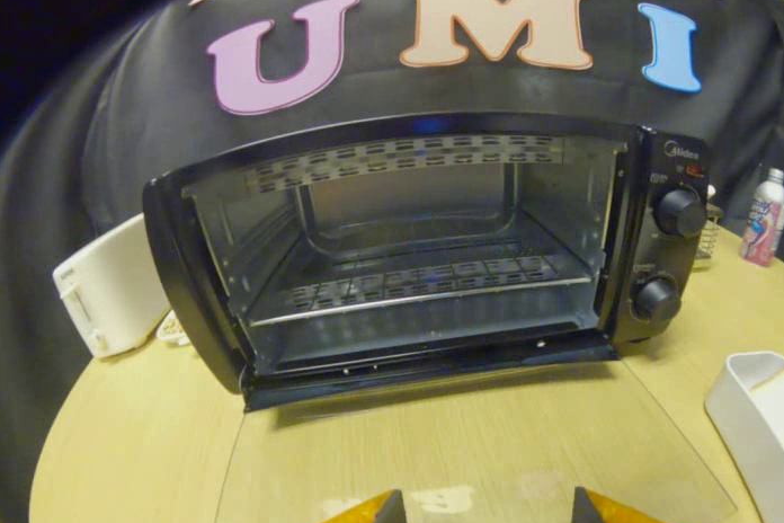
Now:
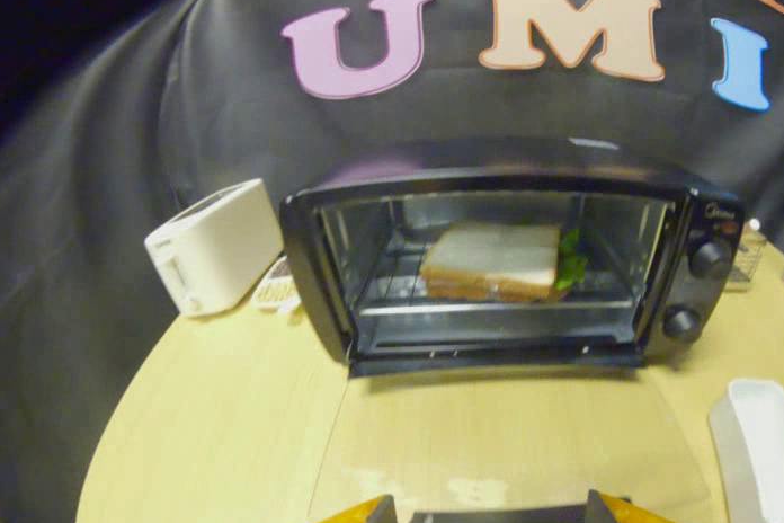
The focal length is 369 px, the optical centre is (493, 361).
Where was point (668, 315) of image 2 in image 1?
[637, 286]
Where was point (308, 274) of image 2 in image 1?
[173, 270]
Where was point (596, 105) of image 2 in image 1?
[522, 97]
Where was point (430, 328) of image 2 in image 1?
[345, 340]
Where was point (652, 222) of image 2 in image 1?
[602, 178]
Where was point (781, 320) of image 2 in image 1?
[752, 294]
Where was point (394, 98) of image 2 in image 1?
[312, 109]
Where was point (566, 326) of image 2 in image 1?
[512, 318]
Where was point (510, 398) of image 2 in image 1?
[453, 416]
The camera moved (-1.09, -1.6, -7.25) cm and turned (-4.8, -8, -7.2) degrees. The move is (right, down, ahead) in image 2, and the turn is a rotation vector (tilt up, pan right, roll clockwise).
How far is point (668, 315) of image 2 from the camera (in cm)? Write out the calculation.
Match in image 1: (637, 286)
Lens distortion: too large to triangulate
Depth ≈ 27.9 cm
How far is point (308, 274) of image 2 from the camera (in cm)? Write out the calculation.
Match in image 1: (173, 270)
Lens distortion: too large to triangulate
Depth ≈ 22.6 cm
